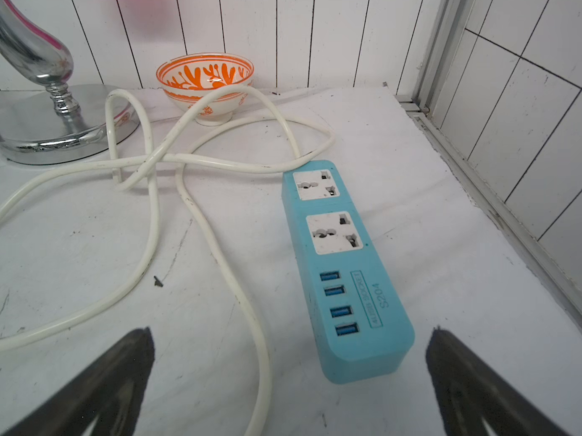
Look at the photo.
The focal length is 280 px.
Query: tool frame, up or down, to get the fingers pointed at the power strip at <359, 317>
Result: Down
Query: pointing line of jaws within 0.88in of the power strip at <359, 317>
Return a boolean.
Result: False
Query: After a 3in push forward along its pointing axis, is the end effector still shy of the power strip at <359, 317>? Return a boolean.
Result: False
